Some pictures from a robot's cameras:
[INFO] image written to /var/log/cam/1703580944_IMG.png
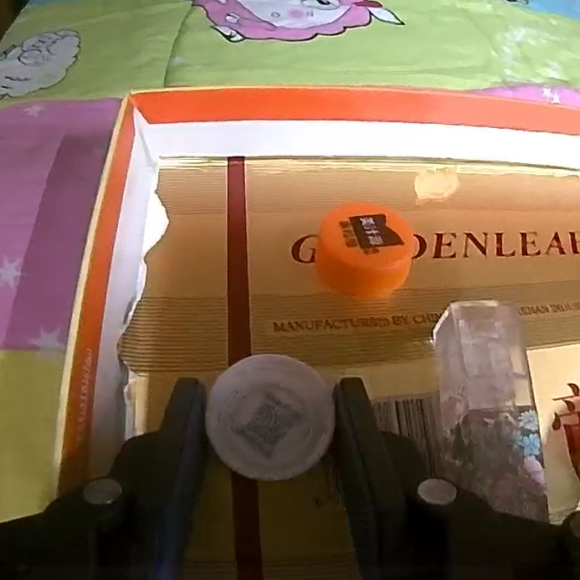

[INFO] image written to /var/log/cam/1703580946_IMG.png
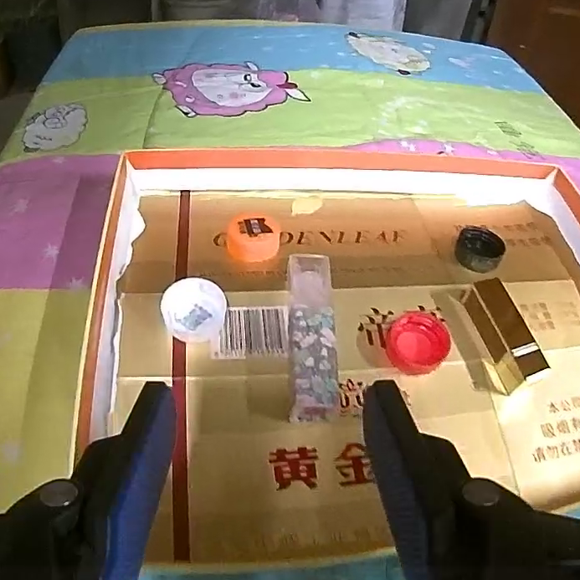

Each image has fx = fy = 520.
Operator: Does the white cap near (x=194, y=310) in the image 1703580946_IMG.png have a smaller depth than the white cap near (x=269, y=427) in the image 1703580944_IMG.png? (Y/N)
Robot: N.
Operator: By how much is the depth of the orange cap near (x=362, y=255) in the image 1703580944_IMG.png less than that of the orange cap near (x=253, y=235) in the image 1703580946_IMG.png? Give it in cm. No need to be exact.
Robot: 13 cm.
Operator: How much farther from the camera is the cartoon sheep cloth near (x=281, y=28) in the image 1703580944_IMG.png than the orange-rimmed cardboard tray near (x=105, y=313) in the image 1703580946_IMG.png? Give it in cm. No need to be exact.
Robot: 3 cm.
